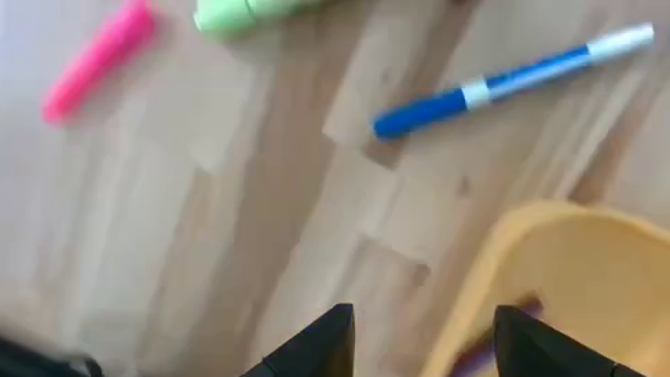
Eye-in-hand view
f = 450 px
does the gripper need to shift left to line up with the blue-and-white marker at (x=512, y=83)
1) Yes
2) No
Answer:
2
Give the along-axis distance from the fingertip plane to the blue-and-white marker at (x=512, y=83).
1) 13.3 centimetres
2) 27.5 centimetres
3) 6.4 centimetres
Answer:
1
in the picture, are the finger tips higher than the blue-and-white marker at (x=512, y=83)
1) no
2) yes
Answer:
1
